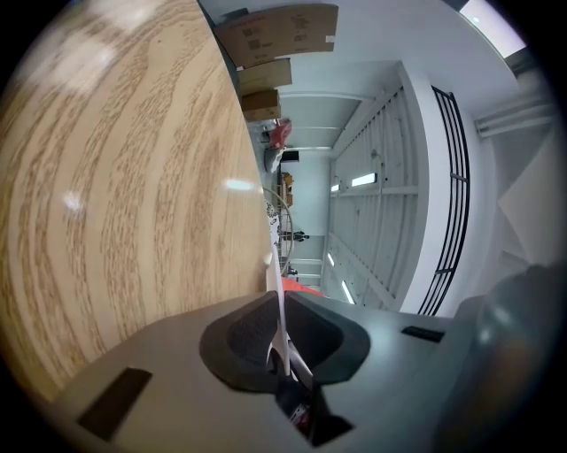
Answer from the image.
point x=352, y=248 z-depth: 12.3 ft
depth reading for point x=306, y=228: 19.9 ft
point x=288, y=165 z-depth: 18.7 ft
camera range to point x=246, y=117: 6.9 ft
point x=352, y=248 distance from point x=246, y=117: 14.0 ft
point x=322, y=184 distance to camera: 18.4 ft
point x=327, y=214 camera depth: 19.0 ft
depth of point x=368, y=189: 9.2 ft
